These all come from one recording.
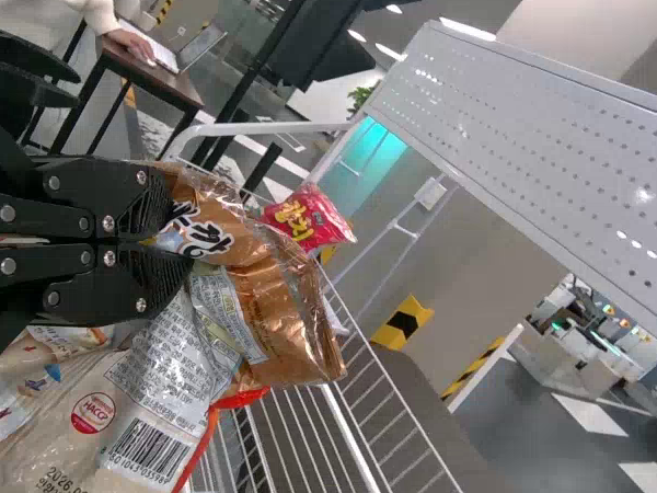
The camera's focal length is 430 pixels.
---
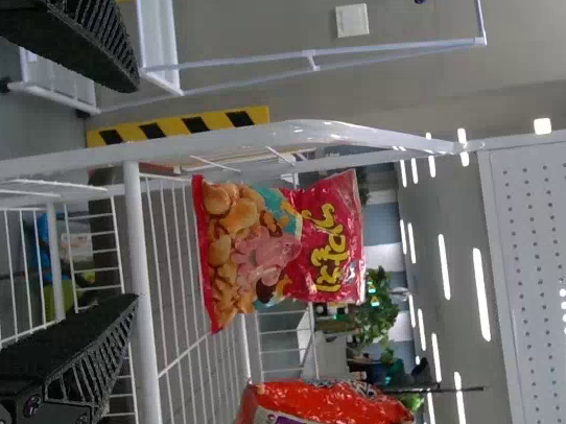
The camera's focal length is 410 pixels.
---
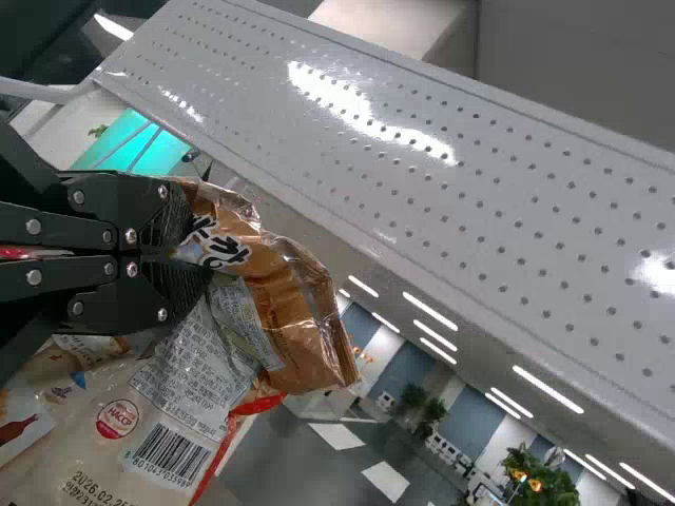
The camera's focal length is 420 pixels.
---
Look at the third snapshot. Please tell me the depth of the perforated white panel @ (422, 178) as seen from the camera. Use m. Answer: 0.34
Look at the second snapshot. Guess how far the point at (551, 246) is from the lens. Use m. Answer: 0.51
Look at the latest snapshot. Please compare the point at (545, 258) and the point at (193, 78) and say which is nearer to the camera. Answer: point at (545, 258)
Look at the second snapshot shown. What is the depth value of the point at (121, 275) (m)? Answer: 0.58
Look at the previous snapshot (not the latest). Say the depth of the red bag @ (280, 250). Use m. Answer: 0.46
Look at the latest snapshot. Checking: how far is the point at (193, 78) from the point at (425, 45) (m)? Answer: 1.51
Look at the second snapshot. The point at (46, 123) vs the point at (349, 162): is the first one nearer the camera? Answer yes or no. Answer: No
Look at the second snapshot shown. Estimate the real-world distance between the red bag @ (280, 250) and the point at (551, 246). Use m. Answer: 0.35
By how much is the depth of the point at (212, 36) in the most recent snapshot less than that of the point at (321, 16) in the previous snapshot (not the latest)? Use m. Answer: 1.07
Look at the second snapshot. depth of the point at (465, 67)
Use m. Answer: 1.46
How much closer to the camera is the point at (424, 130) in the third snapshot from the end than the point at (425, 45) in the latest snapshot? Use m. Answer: 1.06
